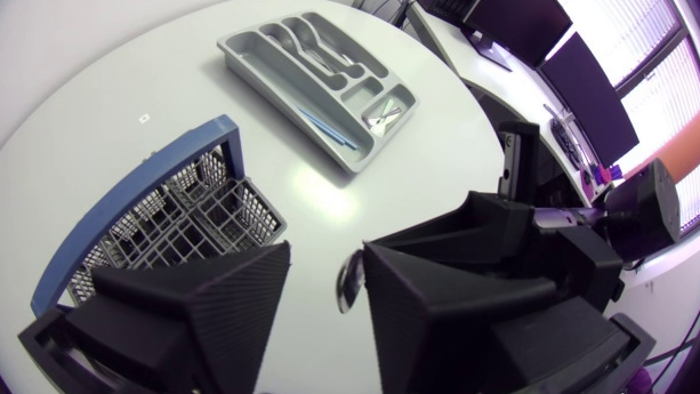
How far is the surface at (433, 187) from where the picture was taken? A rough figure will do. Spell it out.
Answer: Five hundred two millimetres.
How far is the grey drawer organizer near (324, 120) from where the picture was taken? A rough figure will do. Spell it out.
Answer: Four hundred fifty-four millimetres.
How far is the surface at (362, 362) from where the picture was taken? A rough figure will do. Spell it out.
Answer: Three hundred twenty-one millimetres.
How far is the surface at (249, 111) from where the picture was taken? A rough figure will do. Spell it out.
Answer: Four hundred three millimetres.
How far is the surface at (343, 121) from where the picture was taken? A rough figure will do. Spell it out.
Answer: Four hundred forty-eight millimetres.
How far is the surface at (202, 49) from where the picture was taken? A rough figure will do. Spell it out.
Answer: Four hundred twelve millimetres.
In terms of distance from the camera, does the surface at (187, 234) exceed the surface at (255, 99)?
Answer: Nope.
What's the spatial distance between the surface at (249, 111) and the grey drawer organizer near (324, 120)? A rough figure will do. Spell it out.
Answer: One hundred thirty-seven millimetres.
